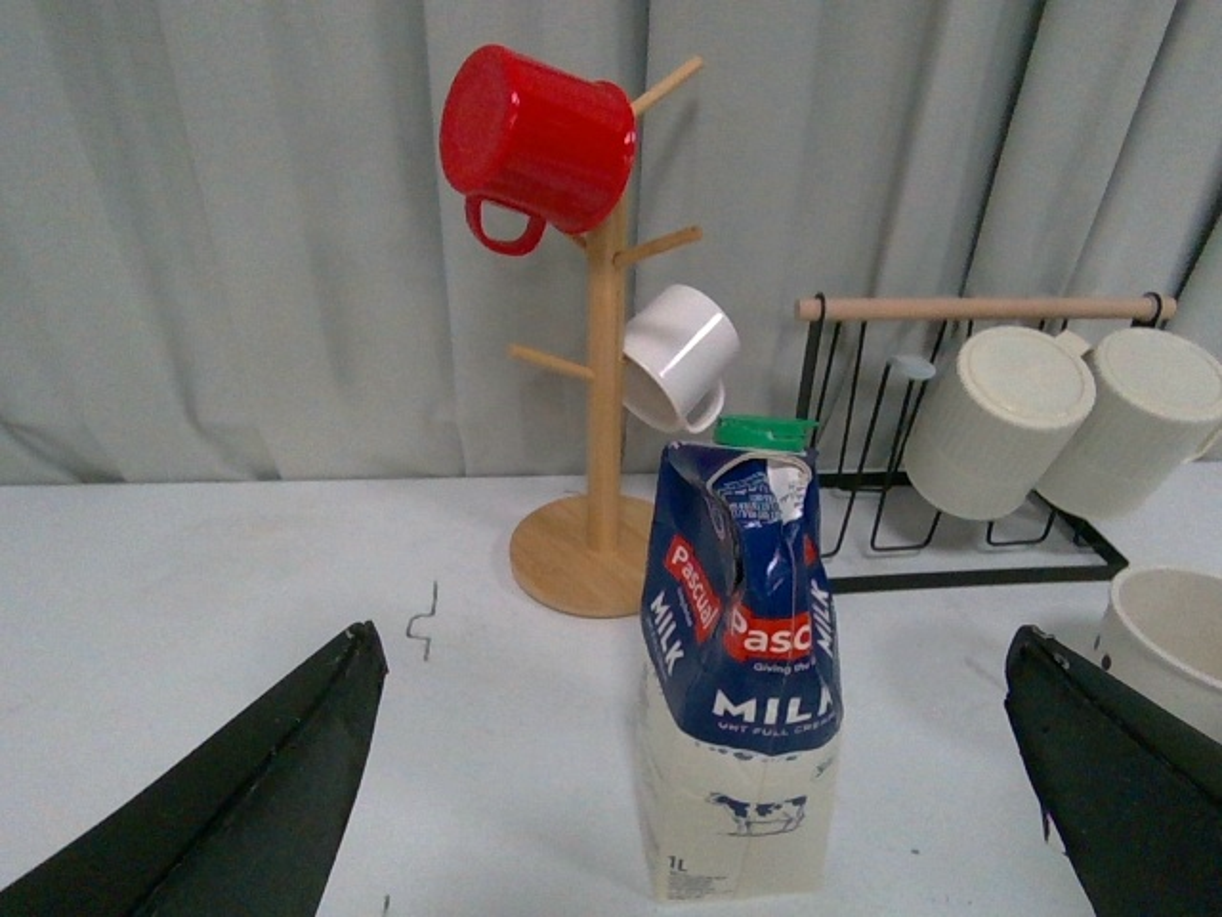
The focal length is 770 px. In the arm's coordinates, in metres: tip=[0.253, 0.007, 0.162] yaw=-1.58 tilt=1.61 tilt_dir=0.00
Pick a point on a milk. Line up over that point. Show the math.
Milk: pixel (743, 669)
Going straight down, the gripper lands: below the image
Gap right in the image ≈ 0.035 m
Gap up in the image ≈ 0.100 m
Image right, in the arm's axes = (cos(yaw), sin(yaw)) = (cos(-1.58), sin(-1.58)) = (-0.009, -1.000)
Image up, in the arm's axes = (-sin(yaw), cos(yaw)) = (1.000, -0.009)
Move = gap right · image right + gap up · image up = 0.035 · (-0.009, -1.000) + 0.100 · (1.000, -0.009) = (0.100, -0.036) m
New position = tip + move = (0.253, 0.007) + (0.100, -0.036) = (0.353, -0.029) m
Distance to move = √(0.100² + (-0.036)²) = 0.106 m
Lined up to begin with (within 0.02 m)? 0.106 ≥ 0.02, so no
